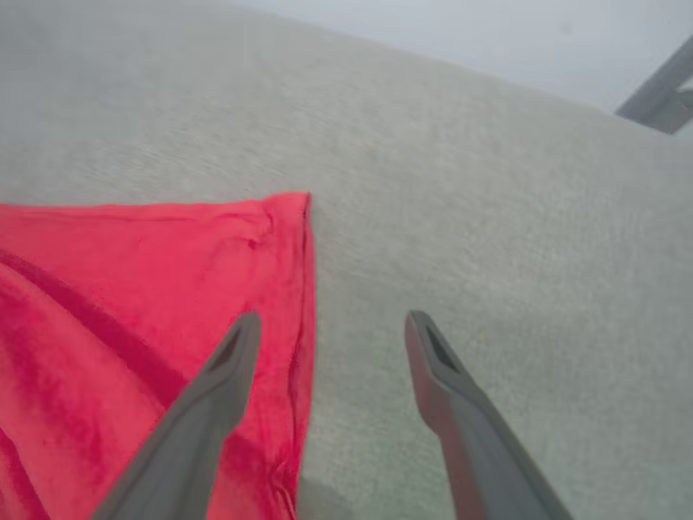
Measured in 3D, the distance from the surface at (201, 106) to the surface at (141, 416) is 21 cm.
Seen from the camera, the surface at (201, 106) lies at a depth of 26 cm.
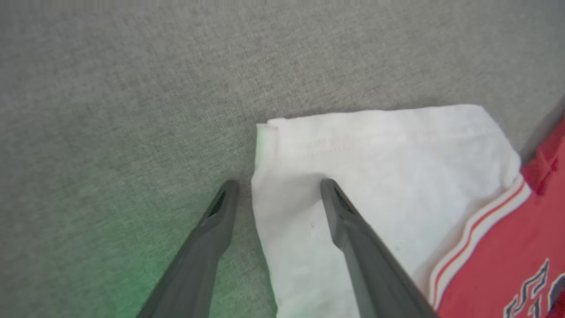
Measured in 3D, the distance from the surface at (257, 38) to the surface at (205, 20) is 3 cm.
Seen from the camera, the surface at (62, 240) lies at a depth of 9 cm.
